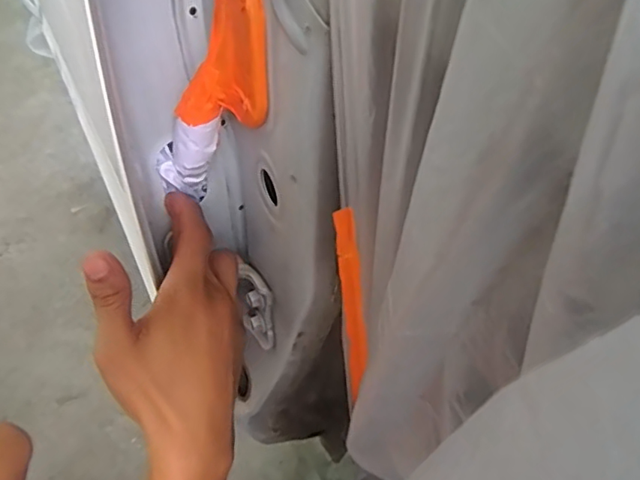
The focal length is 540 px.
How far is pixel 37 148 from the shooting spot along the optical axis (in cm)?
155.8

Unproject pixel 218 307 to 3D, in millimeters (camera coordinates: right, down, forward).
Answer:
(-64, 42, 335)

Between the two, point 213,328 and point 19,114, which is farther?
point 19,114

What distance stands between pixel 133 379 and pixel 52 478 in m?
0.673

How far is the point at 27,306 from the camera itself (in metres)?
1.091

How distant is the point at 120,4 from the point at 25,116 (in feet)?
5.449

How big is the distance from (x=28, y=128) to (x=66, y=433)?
1.164m

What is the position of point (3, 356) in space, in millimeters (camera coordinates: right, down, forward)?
(-609, 224, 999)

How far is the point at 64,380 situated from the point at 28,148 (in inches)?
35.84

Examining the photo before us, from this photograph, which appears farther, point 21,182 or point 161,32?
point 21,182

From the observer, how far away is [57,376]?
0.945 m

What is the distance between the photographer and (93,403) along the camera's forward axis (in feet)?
2.960

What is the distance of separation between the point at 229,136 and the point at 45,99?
1.672 m

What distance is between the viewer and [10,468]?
2.083 feet

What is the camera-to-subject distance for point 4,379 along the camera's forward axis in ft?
3.150

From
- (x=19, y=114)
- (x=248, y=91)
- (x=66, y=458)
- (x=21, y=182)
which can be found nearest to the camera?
(x=248, y=91)

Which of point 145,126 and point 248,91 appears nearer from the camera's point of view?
point 248,91

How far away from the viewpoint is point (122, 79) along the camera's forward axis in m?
0.323

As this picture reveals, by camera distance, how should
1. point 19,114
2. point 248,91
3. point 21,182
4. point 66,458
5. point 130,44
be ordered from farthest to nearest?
point 19,114 > point 21,182 > point 66,458 > point 130,44 > point 248,91

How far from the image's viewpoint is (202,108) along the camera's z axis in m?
0.310

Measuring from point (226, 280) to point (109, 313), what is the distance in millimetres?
93

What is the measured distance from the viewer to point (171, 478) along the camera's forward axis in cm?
31.0

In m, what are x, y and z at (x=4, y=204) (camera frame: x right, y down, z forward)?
(-0.803, -0.090, 1.321)
